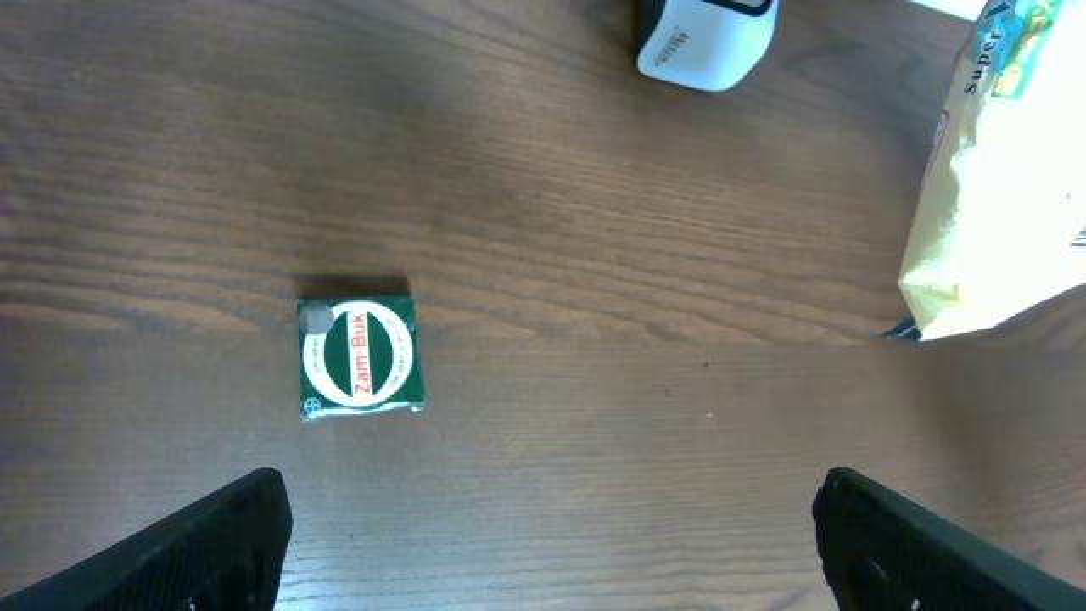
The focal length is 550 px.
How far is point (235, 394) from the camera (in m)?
0.292
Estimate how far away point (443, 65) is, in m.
0.364
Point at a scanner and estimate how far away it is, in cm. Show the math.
Location: (705, 39)
Edges: (637, 45), (769, 45)
Apparent size = 769 - 637 = 132 px
Real size ≈ 9.5 cm
Distance from the camera = focal length * real size / apparent size = 550 * 9.5 / 132 = 39.6 cm
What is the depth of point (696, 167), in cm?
42.1
